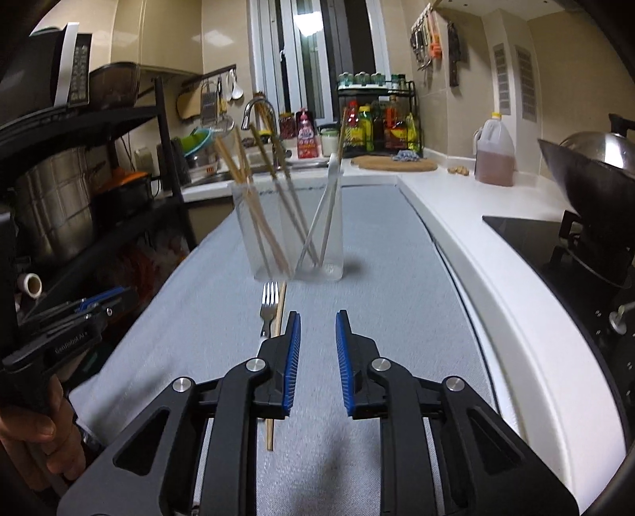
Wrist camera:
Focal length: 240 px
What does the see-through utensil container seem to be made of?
Clear plastic
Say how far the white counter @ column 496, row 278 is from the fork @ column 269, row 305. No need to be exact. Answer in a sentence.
The actual distance between the white counter @ column 496, row 278 and the fork @ column 269, row 305 is close to 29 centimeters.
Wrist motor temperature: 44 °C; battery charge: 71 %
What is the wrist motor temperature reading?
44 °C
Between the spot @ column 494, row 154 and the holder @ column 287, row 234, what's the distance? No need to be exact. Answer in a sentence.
The distance of the spot @ column 494, row 154 from the holder @ column 287, row 234 is about 70 centimeters.
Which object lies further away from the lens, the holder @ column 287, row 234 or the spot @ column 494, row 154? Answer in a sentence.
Of the holder @ column 287, row 234 and the spot @ column 494, row 154, the one sitting further away is the spot @ column 494, row 154.
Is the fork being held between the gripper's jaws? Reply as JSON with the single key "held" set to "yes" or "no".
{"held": "no"}
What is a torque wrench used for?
It is used to tighten bolts or nuts to a set torque.
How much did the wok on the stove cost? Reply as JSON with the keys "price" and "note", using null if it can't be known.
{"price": null, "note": "The photo can't show what the wok cost."}
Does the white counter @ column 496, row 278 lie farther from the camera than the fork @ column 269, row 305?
no
